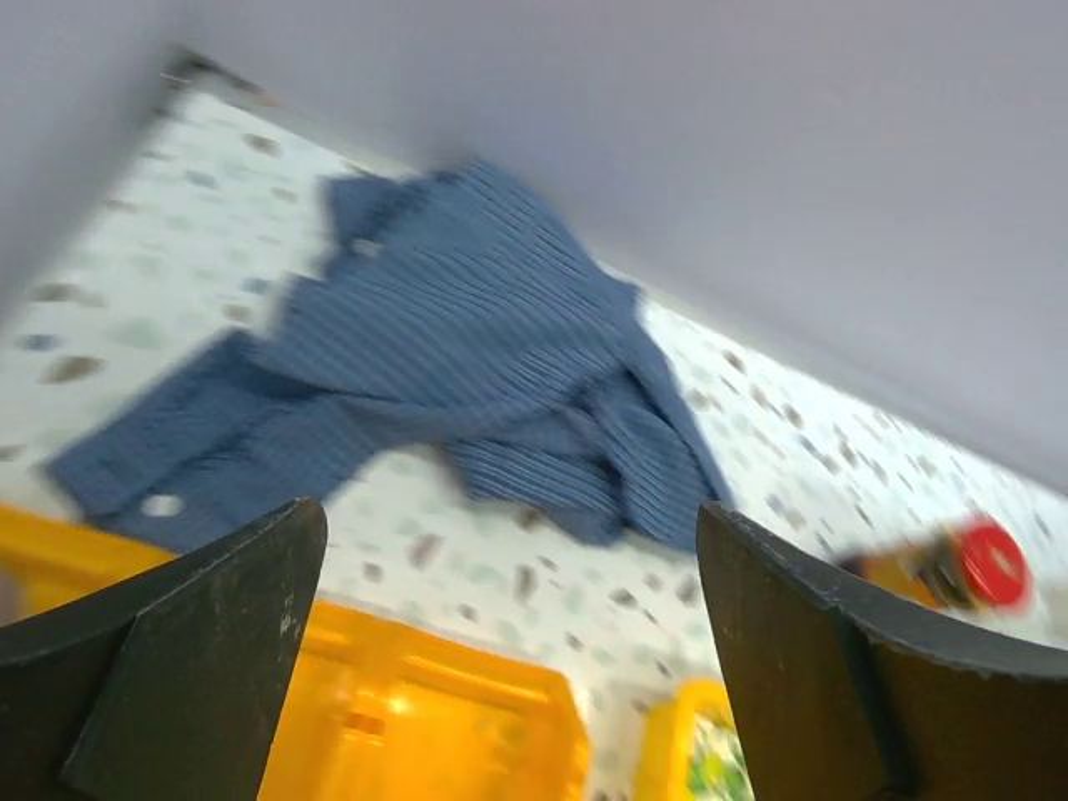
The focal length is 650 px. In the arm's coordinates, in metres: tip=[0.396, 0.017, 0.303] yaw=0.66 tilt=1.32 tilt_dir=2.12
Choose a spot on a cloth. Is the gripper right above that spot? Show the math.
Cloth: pixel (469, 334)
Going straight down, the gripper lands at: (347, 633)
Offset right in the picture ≈ 0.052 m
Offset up in the picture ≈ 0.191 m
Picture right, in the arm's axes = (cos(yaw), sin(yaw)) = (cos(0.66), sin(0.66)) = (0.790, 0.613)
Picture up, in the arm's axes = (-sin(yaw), cos(yaw)) = (-0.613, 0.790)
Move = offset right · picture right + offset up · picture up = 0.052 · (0.790, 0.613) + 0.191 · (-0.613, 0.790) = (-0.076, 0.183) m
New position = tip + move = (0.396, 0.017) + (-0.076, 0.183) = (0.320, 0.200) m
Distance to move = √((-0.076)² + 0.183²) = 0.198 m
Lined up (within 0.02 m)? 0.198 ≥ 0.02, so no
